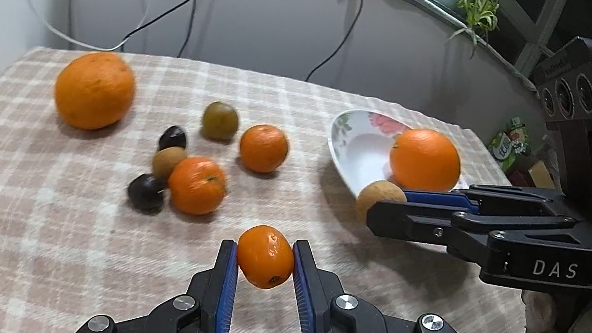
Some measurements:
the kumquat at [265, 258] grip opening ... 2.3 centimeters.
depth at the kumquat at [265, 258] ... 10.9 centimeters.
